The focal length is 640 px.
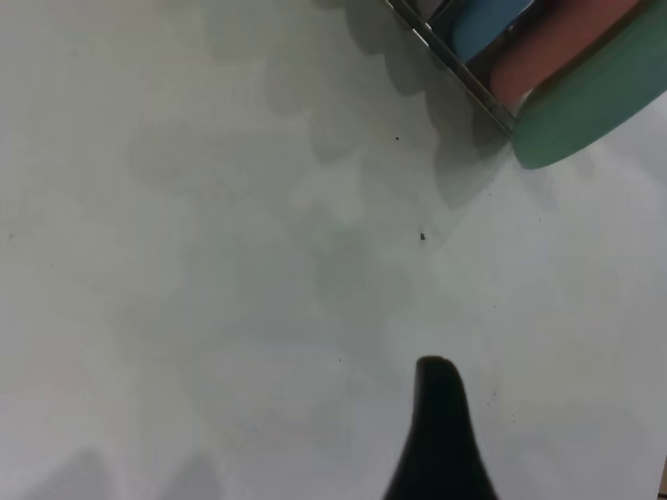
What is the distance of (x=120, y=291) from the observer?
0.894ft

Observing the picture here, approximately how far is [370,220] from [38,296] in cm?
17.5

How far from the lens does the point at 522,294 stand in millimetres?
408

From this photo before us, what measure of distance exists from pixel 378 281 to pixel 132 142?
0.471 ft

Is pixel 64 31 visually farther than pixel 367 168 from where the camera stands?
No

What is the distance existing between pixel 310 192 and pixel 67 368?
0.15 meters

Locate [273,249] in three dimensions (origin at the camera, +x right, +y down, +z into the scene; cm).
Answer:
(-3.3, -0.4, 31.8)

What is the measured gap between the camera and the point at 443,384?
11.3 centimetres

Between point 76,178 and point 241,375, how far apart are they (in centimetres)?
11.2

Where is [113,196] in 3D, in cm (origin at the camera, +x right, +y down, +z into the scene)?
(-10.1, -2.7, 28.4)

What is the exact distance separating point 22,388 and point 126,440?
0.143ft

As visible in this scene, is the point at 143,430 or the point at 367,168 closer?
the point at 143,430

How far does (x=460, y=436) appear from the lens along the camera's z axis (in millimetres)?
97

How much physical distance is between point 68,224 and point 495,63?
0.899 ft

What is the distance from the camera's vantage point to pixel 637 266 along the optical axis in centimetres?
49.2

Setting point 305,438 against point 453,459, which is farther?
point 305,438

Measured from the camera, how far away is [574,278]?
1.455ft

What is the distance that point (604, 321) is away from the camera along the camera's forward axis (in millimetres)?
448

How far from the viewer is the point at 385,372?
1.086 ft

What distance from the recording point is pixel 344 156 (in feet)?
1.19

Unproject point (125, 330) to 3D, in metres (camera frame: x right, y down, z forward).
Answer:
(-0.090, 0.030, 0.268)

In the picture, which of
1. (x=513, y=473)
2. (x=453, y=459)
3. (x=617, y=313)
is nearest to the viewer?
(x=453, y=459)

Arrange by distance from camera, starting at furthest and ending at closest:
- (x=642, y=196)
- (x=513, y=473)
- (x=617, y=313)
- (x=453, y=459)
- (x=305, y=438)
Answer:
(x=642, y=196)
(x=617, y=313)
(x=513, y=473)
(x=305, y=438)
(x=453, y=459)
